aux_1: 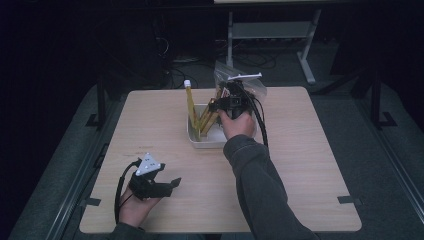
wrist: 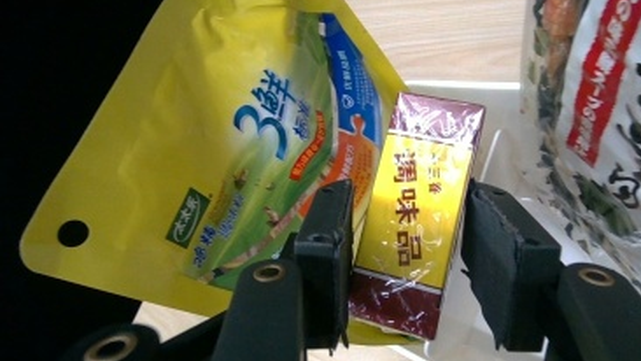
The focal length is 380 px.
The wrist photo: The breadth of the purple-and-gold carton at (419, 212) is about 0.9 in.
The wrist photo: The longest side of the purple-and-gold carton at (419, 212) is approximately 2.3 in.
